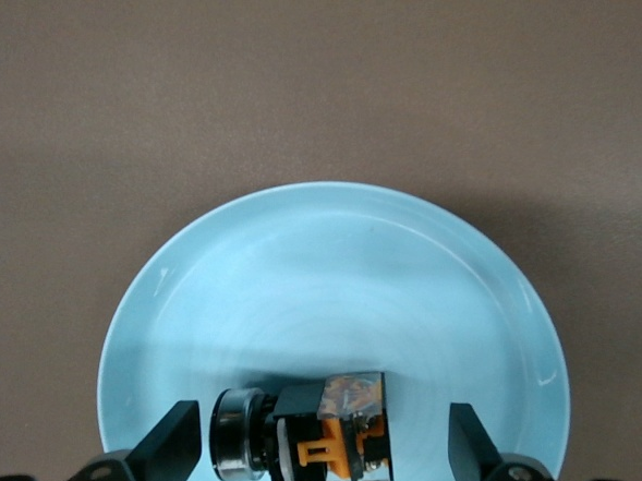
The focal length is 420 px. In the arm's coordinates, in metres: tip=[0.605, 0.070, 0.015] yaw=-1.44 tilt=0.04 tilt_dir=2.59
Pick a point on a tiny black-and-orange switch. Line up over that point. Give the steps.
Tiny black-and-orange switch: at (326, 448)
Spot straight below the gripper: (324, 426)
Gap right in the picture ≈ 0.002 m
Gap up in the picture ≈ -0.002 m
Picture right, in the arm's axes = (cos(yaw), sin(yaw)) = (cos(-1.44), sin(-1.44)) = (0.130, -0.991)
Picture up, in the arm's axes = (-sin(yaw), cos(yaw)) = (0.991, 0.130)
Move = gap right · picture right + gap up · picture up = 0.002 · (0.130, -0.991) + (-0.002) · (0.991, 0.130) = (-0.002, -0.002) m
Goal = tip + move = (0.605, 0.070) + (-0.002, -0.002) = (0.603, 0.068) m
Distance to move = √((-0.002)² + (-0.002)²) = 0.003 m
Lined up to begin with (within 0.02 m)? 0.003 < 0.02, so yes
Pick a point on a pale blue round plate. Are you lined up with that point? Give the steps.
Pale blue round plate: at (326, 274)
Spot straight below the gripper: (324, 426)
Gap right in the picture ≈ 0.001 m
Gap up in the picture ≈ 0.058 m
Picture right, in the arm's axes = (cos(yaw), sin(yaw)) = (cos(-1.44), sin(-1.44)) = (0.130, -0.991)
Picture up, in the arm's axes = (-sin(yaw), cos(yaw)) = (0.991, 0.130)
Move = gap right · picture right + gap up · picture up = 0.001 · (0.130, -0.991) + 0.058 · (0.991, 0.130) = (0.058, 0.007) m
Goal = tip + move = (0.605, 0.070) + (0.058, 0.007) = (0.663, 0.077) m
Distance to move = √(0.058² + 0.007²) = 0.058 m
Lined up (within 0.02 m)? 0.058 ≥ 0.02, so no
